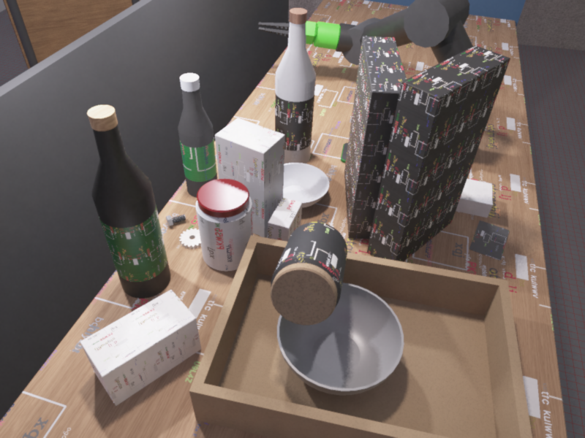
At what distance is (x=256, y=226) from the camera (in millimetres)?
823

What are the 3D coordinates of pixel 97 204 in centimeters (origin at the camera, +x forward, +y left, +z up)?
(60.7, 24.9, 1.9)

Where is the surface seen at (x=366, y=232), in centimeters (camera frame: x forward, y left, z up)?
(82.6, -12.9, -2.4)

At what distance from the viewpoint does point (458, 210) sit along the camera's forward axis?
35.33 inches

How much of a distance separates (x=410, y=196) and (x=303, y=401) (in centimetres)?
31.6

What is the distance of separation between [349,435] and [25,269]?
588 millimetres

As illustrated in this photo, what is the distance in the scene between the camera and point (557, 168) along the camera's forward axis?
2149 mm

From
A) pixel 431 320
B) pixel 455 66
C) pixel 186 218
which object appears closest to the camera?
pixel 455 66

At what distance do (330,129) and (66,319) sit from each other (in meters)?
0.685

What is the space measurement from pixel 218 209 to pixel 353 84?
2.386 feet

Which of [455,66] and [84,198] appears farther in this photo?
[84,198]

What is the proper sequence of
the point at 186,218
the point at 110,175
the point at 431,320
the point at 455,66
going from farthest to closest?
the point at 186,218 > the point at 431,320 > the point at 455,66 > the point at 110,175

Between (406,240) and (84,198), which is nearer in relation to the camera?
(406,240)

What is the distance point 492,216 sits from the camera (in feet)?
2.933

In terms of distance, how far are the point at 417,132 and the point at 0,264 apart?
2.128 feet

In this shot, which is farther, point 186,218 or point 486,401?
point 186,218

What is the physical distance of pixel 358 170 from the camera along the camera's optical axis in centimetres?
74.5

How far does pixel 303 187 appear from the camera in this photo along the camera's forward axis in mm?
932

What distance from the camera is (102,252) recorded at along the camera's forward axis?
3.262 ft

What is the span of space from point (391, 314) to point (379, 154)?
0.237 metres

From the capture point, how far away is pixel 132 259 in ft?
2.188

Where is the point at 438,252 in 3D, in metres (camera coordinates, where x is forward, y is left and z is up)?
(0.821, -0.252, -0.057)

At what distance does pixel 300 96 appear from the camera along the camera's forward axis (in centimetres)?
87.9
